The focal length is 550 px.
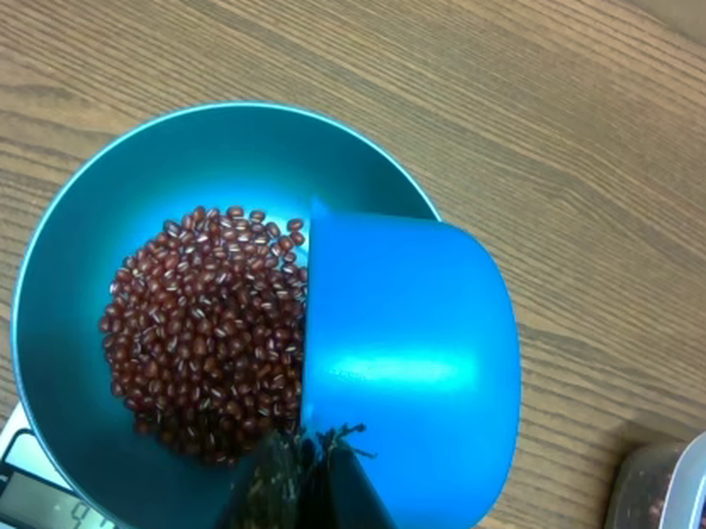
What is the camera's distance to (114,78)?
0.30 metres

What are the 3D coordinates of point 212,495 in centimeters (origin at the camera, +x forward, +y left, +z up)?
(21.0, 5.5, -9.0)

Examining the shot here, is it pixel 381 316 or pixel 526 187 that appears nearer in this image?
pixel 381 316

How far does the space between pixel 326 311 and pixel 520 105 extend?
30.7 centimetres

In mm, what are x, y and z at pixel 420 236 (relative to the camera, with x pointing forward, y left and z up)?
(124, -15, 6)

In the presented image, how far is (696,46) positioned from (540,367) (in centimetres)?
27.8

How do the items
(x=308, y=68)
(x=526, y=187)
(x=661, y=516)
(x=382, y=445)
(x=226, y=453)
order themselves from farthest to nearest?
1. (x=526, y=187)
2. (x=308, y=68)
3. (x=661, y=516)
4. (x=226, y=453)
5. (x=382, y=445)

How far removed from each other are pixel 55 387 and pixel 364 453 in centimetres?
13.9

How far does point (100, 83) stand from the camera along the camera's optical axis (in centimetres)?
29.7

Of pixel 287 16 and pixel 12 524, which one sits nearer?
pixel 12 524

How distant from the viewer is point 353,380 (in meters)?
0.10

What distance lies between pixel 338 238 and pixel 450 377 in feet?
0.12

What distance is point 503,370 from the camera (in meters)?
0.11

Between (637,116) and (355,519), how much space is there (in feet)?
1.34

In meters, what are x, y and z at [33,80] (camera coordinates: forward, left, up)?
(0.287, 0.174, 0.100)

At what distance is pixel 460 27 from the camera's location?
36.8 centimetres

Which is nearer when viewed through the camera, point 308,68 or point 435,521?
point 435,521

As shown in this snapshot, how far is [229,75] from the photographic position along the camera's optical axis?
1.045 feet

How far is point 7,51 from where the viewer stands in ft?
0.94

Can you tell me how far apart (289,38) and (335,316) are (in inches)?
10.71

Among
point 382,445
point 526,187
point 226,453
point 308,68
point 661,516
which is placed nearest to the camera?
point 382,445

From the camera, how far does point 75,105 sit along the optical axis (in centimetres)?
29.1

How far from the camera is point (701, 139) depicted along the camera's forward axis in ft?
1.33
